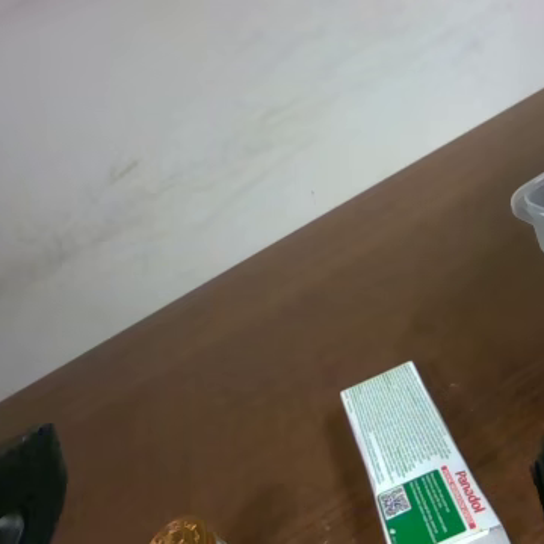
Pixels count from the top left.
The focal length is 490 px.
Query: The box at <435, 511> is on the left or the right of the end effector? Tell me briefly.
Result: Right for the box at <435, 511>.
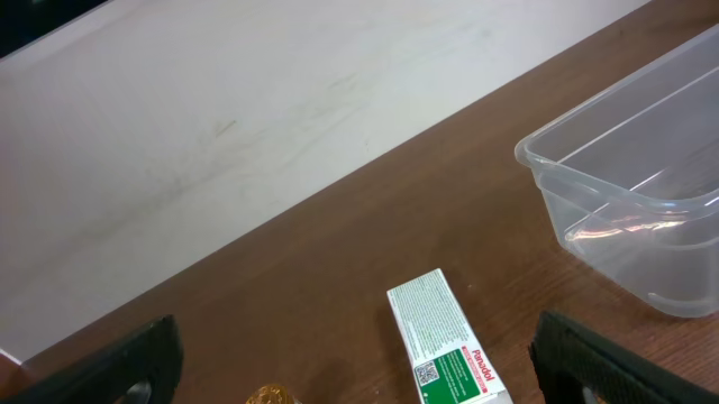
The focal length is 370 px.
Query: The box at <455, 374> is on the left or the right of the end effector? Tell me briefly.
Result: Right for the box at <455, 374>.
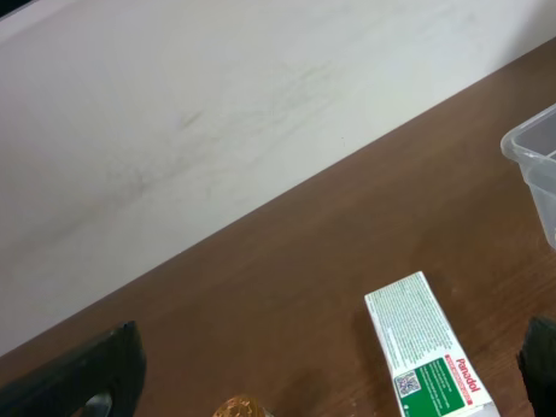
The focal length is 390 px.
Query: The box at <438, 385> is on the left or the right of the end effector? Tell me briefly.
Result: Right for the box at <438, 385>.
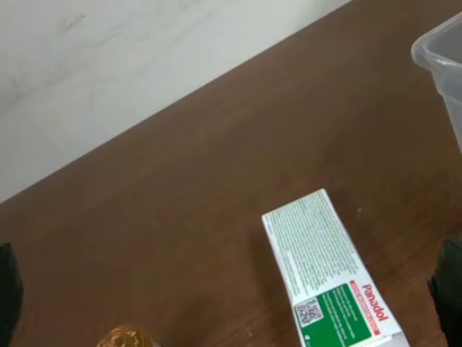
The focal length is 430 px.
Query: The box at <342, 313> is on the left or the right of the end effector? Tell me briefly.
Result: Right for the box at <342, 313>.
